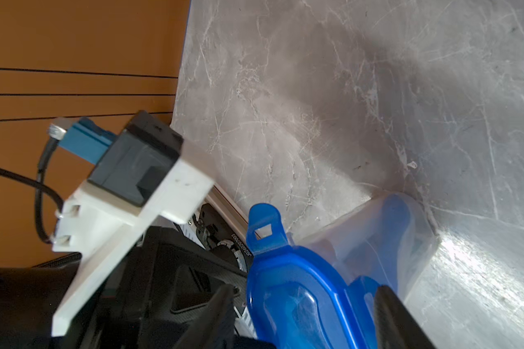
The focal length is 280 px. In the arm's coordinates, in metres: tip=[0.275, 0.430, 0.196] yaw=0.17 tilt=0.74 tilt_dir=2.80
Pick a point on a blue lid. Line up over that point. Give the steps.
Blue lid: at (308, 310)
Where the gripper would land: (438, 185)
Gap right in the picture ≈ -0.028 m
Gap up in the picture ≈ -0.038 m
Picture right, in the arm's axes = (cos(yaw), sin(yaw)) = (cos(0.17), sin(0.17)) = (0.986, 0.169)
Picture up, in the arm's axes = (-sin(yaw), cos(yaw)) = (-0.169, 0.986)
Move = gap right * picture right + gap up * picture up = -0.028 * (0.986, 0.169) + (-0.038) * (-0.169, 0.986) = (-0.021, -0.042) m
Target = tip + move = (0.275, 0.430) + (-0.021, -0.042) = (0.254, 0.388) m
Length of the move = sqrt((-0.021)^2 + (-0.042)^2) = 0.047 m
Lined up to begin with (within 0.02 m)? 0.047 >= 0.02, so no
